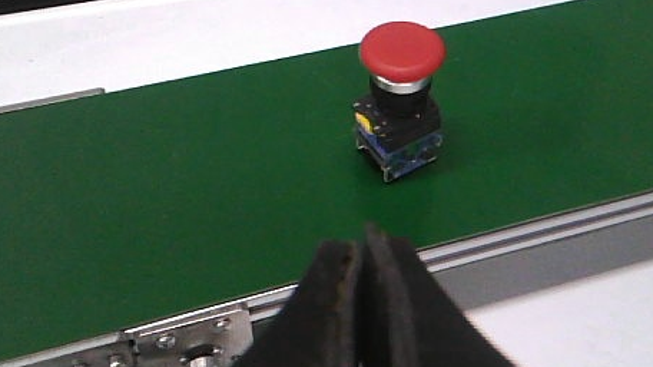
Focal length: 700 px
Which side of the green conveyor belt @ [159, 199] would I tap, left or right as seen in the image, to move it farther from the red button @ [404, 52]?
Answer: right
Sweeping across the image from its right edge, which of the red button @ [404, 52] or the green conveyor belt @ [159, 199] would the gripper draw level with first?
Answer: the red button
